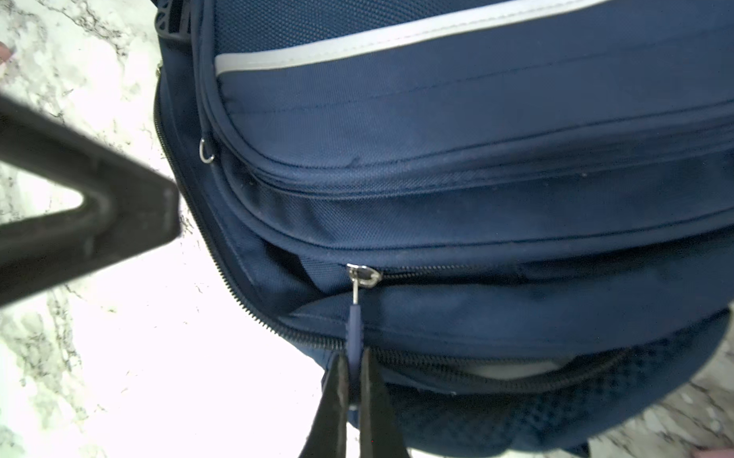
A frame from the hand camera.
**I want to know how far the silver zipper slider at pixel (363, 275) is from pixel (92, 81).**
10.6 inches

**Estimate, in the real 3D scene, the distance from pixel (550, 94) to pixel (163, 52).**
7.0 inches

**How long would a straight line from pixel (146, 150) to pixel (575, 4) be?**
9.7 inches

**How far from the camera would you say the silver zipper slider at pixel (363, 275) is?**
4.3 inches

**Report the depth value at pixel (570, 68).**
3.2 inches

